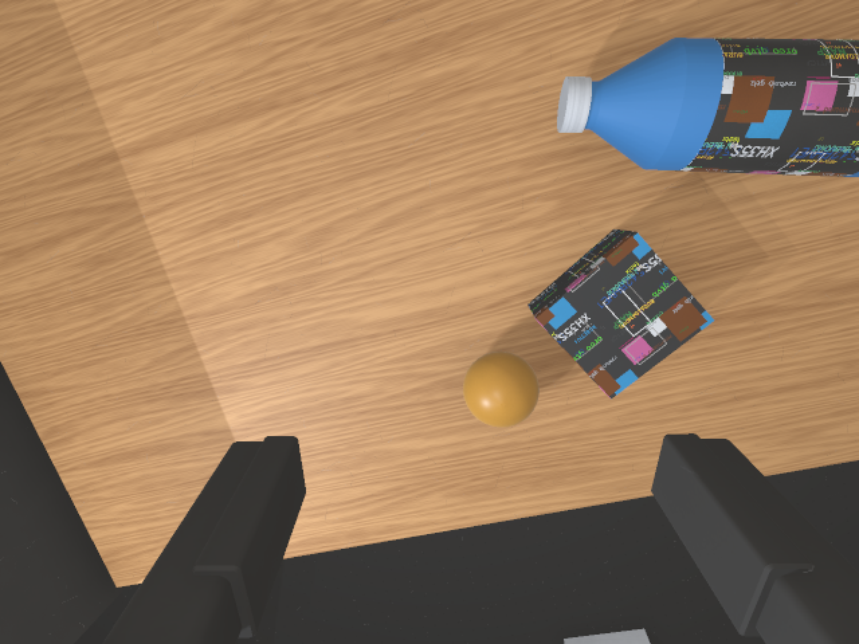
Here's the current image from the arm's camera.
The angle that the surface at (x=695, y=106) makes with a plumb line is 79 deg.
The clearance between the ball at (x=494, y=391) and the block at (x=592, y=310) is 3 centimetres.
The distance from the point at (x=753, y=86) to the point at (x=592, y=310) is 14 centimetres.
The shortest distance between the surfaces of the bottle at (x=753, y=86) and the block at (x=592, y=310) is 4 centimetres.
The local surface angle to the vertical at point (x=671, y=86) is 59 deg.
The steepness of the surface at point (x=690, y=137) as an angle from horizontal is 37 deg.
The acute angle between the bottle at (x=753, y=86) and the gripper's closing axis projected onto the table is 3 deg.
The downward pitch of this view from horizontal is 75 deg.
